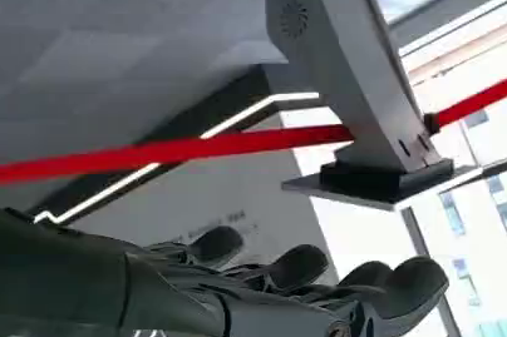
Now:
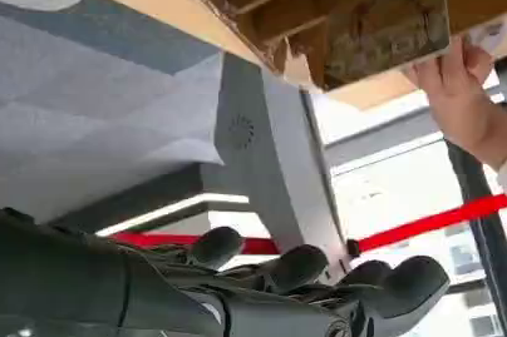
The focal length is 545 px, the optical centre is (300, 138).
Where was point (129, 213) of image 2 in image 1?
[205, 126]
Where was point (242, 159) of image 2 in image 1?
[301, 49]
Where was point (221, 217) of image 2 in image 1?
[293, 115]
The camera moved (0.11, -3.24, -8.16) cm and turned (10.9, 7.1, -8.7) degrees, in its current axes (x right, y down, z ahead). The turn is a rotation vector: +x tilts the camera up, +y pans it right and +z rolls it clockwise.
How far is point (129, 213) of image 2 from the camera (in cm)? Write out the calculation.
In image 1: (205, 126)
Lens distortion: small
Without the rotation = (205, 126) rotated by (-10.9, -7.1, 8.7) degrees = (127, 211)
Parallax in x = 127 − 129 = -2 px, too small to triangulate
Estimated depth ≈ 340.3 cm
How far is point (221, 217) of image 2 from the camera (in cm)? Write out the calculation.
In image 1: (293, 115)
Lens distortion: small
Without the rotation = (293, 115) rotated by (-10.9, -7.1, 8.7) degrees = (220, 213)
Parallax in y = 213 − 217 = -4 px, too small to triangulate
Estimated depth ≈ 333.1 cm
